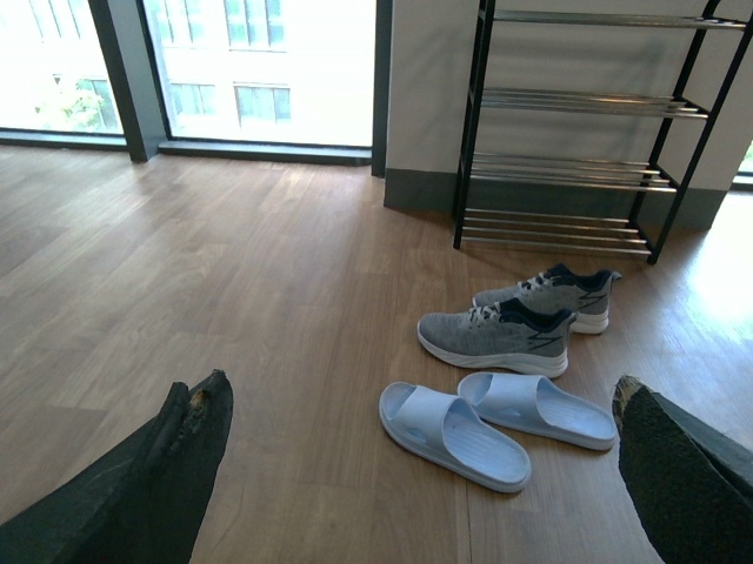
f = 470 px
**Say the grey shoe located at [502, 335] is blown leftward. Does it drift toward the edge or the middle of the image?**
The middle

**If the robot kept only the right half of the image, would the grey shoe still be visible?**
Yes

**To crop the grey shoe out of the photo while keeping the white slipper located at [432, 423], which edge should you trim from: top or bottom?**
Top

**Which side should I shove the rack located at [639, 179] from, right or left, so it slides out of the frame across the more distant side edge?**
Right

